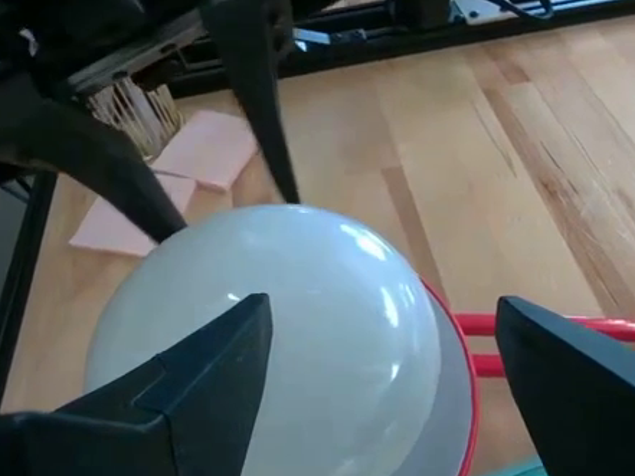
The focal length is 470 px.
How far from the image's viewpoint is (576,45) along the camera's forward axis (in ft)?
1.44

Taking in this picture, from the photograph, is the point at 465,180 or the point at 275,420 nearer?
the point at 275,420

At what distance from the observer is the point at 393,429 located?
112mm

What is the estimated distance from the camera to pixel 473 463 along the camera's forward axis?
0.802 ft

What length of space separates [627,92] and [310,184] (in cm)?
29.1

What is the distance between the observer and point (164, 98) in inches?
16.44

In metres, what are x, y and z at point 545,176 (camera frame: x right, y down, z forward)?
(0.177, -0.048, 0.350)

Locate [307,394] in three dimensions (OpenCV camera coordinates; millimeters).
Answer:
(-2, 38, 113)

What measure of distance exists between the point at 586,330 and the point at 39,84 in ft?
0.55

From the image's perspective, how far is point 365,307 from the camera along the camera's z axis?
0.12 metres

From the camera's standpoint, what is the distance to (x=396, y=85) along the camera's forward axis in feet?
1.44

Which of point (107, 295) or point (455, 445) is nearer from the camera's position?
point (455, 445)

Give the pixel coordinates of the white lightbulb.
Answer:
[277, 328]

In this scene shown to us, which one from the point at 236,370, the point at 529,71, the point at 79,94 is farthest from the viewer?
the point at 529,71

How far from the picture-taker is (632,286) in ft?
0.94

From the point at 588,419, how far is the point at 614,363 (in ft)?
0.04

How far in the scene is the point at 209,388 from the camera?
7.0 cm

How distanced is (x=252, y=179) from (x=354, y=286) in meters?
0.28
